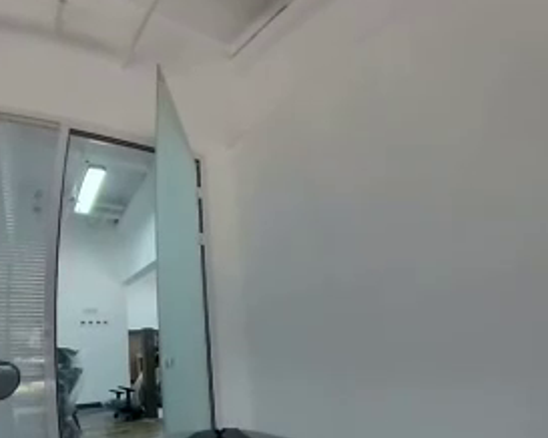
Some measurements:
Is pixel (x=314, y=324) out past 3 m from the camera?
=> Nope.
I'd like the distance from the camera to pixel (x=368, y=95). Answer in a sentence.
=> By my estimate, pixel (x=368, y=95) is 1.46 m from the camera.
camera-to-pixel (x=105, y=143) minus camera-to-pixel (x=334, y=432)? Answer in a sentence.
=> Compared with pixel (x=334, y=432), pixel (x=105, y=143) is farther from the lens by 0.39 m.
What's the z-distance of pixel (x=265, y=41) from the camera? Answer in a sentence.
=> Pixel (x=265, y=41) has a depth from the camera of 2.17 m.
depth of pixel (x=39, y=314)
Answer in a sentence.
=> The distance between the lens and pixel (x=39, y=314) is 1.04 m.
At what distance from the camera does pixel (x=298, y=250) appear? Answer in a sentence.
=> Pixel (x=298, y=250) sits 1.58 m from the camera.
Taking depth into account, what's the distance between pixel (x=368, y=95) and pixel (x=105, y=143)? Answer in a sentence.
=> The distance separating pixel (x=368, y=95) and pixel (x=105, y=143) is roughly 1.39 m.
